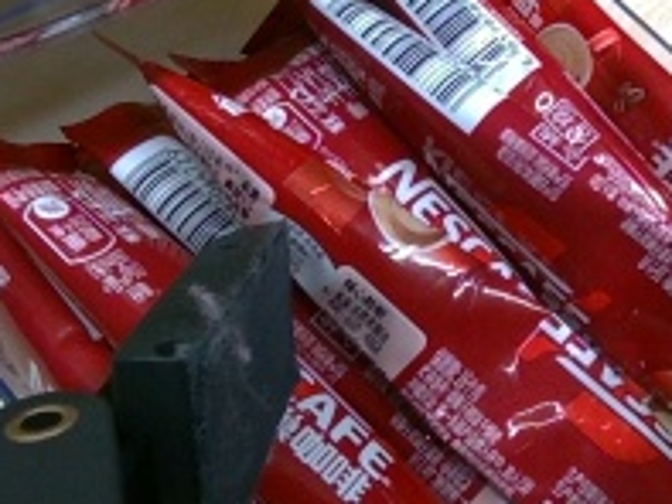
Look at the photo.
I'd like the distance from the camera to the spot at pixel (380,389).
I'd say 11.4cm.
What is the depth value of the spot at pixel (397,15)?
It's about 12.8cm away.
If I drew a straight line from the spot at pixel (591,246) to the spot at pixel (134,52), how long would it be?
Straight line: 7.9cm.
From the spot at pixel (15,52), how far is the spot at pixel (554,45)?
Looks like 9.2cm.
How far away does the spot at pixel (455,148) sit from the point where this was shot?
11.8cm.
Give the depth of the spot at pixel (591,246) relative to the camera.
Roughly 11.2cm from the viewpoint.
